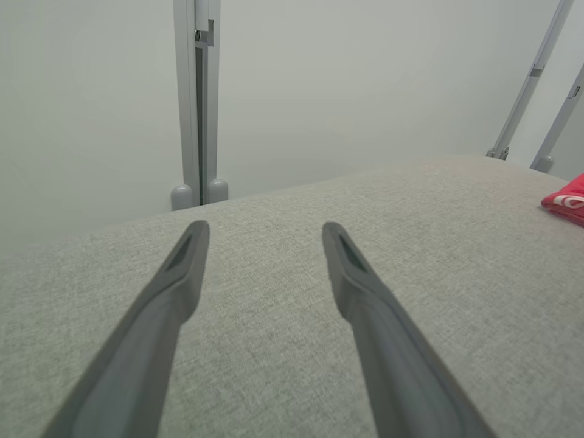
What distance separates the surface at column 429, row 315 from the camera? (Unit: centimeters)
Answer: 16.6 cm.
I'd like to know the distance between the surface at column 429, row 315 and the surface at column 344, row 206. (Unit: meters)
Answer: 0.128 m.
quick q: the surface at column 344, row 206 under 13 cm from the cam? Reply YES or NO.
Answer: NO.
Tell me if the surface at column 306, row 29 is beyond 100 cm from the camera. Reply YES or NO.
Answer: NO.
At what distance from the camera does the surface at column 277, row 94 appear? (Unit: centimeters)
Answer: 53.7 cm.
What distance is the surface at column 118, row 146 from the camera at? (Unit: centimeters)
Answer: 43.4 cm.
